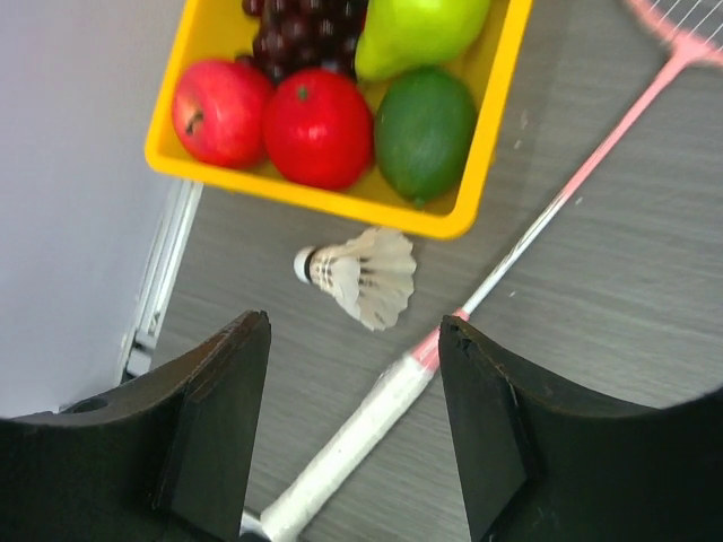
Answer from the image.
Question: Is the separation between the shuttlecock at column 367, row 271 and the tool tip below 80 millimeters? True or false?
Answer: False

